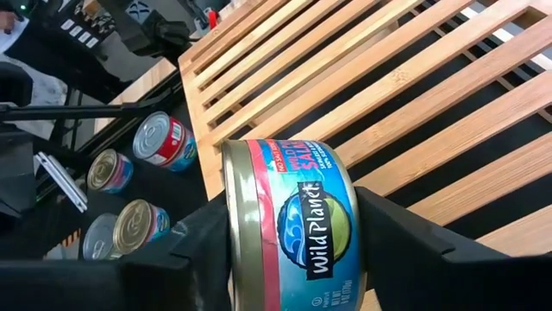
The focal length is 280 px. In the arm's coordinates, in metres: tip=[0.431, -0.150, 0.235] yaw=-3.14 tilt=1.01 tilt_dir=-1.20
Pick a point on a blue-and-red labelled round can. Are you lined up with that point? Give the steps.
Blue-and-red labelled round can: at (292, 225)
Spot straight below the gripper: (300, 201)
Gap right in the picture ≈ 0.004 m
Gap up in the picture ≈ -0.015 m
Picture right, in the arm's axes = (cos(yaw), sin(yaw)) = (cos(-3.14), sin(-3.14)) = (-1.000, -0.002)
Picture up, in the arm's axes = (-sin(yaw), cos(yaw)) = (0.002, -1.000)
Move = gap right × picture right + gap up × picture up = 0.004 × (-1.000, -0.002) + (-0.015) × (0.002, -1.000) = (-0.004, 0.015) m
Target = tip + move = (0.431, -0.150) + (-0.004, 0.015) = (0.427, -0.135) m
Length of the move = √((-0.004)² + 0.015²) = 0.016 m
Lined up (within 0.02 m)? 0.016 < 0.02, so yes
